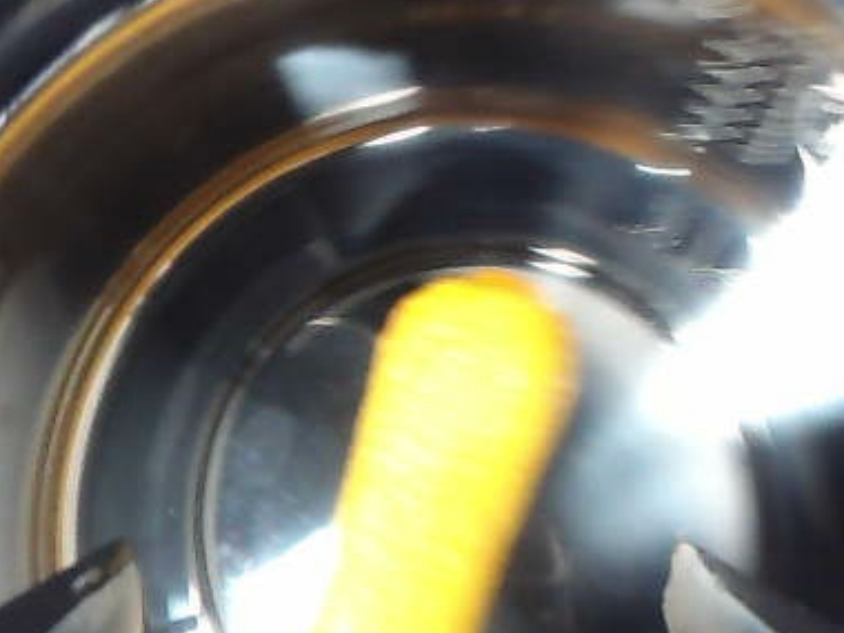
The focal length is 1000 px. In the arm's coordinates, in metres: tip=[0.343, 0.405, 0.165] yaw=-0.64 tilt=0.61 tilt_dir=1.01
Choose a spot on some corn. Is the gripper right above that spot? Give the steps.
Corn: pixel (420, 578)
Going straight down, the gripper lands at: (417, 579)
Offset right in the image: about 0.001 m
Offset up in the image: about 0.001 m
Image right, in the arm's axes = (cos(yaw), sin(yaw)) = (cos(-0.64), sin(-0.64)) = (0.802, -0.597)
Image up, in the arm's axes = (-sin(yaw), cos(yaw)) = (0.597, 0.802)
Move = offset right * image right + offset up * image up = 0.001 * (0.802, -0.597) + 0.001 * (0.597, 0.802) = (0.001, 0.000) m
Target = tip + move = (0.343, 0.405) + (0.001, 0.000) = (0.344, 0.405) m
Length of the move = sqrt(0.001^2 + 0.000^2) = 0.001 m
Lined up (within 0.02 m)? 0.001 < 0.02, so yes
